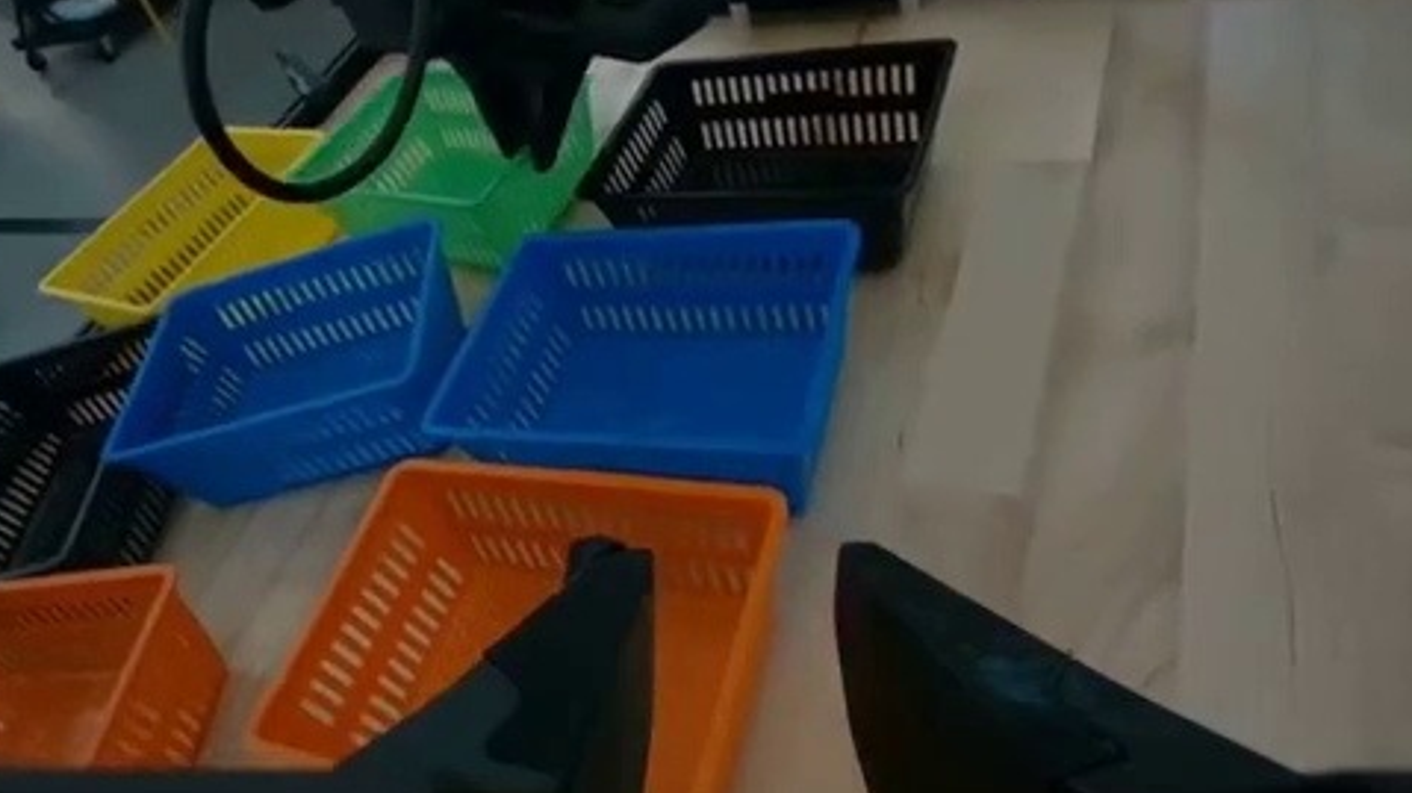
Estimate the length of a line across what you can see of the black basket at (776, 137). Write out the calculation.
True size ≈ 15.0 cm
Edges: (631, 106), (925, 159)
Apparent size = √((925 - 631)² + (159 - 106)²) = 299 px
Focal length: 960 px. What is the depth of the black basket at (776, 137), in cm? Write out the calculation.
Distance = focal length × true size / apparent size = 960 × 15.0 / 299 = 48.2 cm
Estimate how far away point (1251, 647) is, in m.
0.287
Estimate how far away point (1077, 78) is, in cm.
48.7
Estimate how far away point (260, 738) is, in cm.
29.5
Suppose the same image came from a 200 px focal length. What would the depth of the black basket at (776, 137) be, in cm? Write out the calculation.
Distance = focal length × true size / apparent size = 200 × 15.0 / 299 = 10.0 cm
